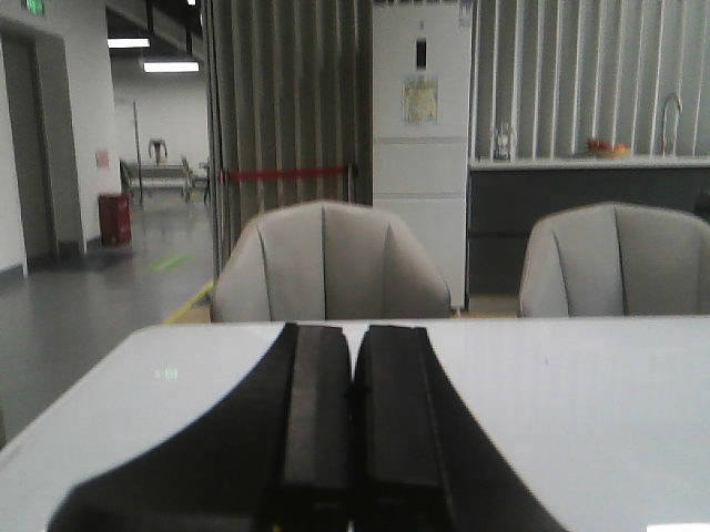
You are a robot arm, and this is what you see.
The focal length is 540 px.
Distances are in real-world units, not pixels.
Going straight from the spot at (354,292) to the spot at (398,237) covers 150 mm.
The distance between the camera and the spot at (354,292) comes out to 1164 mm.
The distance between the camera and the spot at (576,236) comes out to 1096 mm.
In camera coordinates, the spot at (304,367) has a depth of 98 mm.
Measured from the camera, the spot at (338,303) is 1171 mm away.
